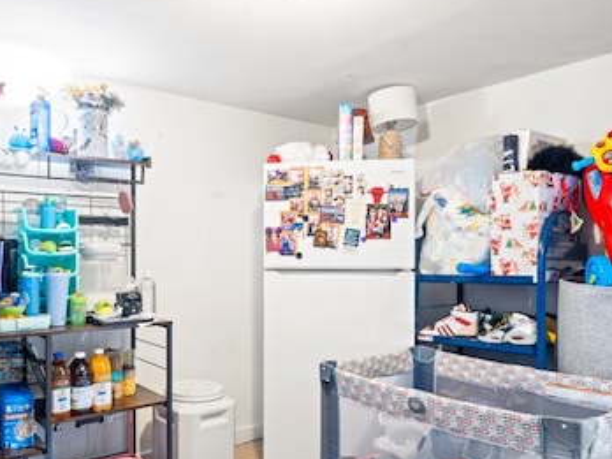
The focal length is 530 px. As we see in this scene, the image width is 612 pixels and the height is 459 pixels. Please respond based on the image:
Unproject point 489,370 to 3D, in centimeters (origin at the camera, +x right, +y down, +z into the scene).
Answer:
(78, 61, 241)

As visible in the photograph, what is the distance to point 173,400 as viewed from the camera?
2549 millimetres

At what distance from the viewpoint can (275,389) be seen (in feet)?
9.25

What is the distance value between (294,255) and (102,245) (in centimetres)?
99

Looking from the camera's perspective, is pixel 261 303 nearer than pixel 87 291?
No

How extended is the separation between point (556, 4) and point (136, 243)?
2148 millimetres

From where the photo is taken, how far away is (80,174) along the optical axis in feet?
8.48

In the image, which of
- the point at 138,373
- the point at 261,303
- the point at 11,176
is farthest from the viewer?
the point at 261,303

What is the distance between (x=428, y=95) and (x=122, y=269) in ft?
6.56

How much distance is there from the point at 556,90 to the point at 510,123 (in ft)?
0.84

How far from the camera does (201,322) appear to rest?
3134mm

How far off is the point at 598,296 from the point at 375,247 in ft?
3.11

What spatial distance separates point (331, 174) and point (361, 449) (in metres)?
1.33

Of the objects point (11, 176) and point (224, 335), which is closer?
point (11, 176)

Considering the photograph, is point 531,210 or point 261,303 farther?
point 261,303

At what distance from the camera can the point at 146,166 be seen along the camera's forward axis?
266 cm

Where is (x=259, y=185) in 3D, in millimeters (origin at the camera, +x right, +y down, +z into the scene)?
(-321, -282, 3500)

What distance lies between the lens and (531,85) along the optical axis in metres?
2.99

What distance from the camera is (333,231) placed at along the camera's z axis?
2793mm

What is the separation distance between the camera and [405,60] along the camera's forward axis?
8.83 feet

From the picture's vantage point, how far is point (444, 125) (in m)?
3.32

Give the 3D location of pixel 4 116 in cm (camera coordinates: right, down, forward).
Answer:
(-144, -54, 239)

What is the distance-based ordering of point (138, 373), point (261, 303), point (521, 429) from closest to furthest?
point (521, 429) < point (138, 373) < point (261, 303)
